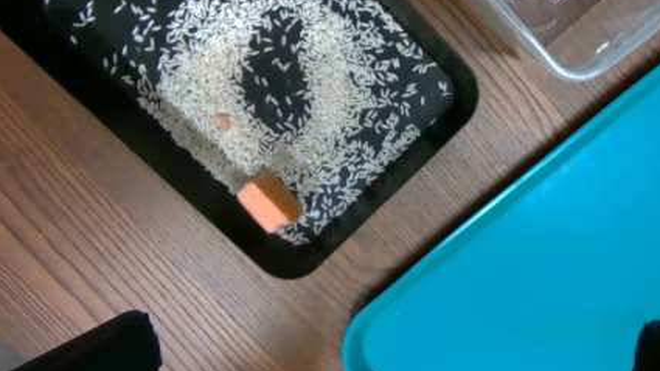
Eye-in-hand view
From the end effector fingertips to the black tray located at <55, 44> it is 349 millimeters.
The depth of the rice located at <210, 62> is 343 millimeters.
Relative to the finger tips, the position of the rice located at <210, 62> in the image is higher.
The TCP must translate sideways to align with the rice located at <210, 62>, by 128 millimeters to the left.
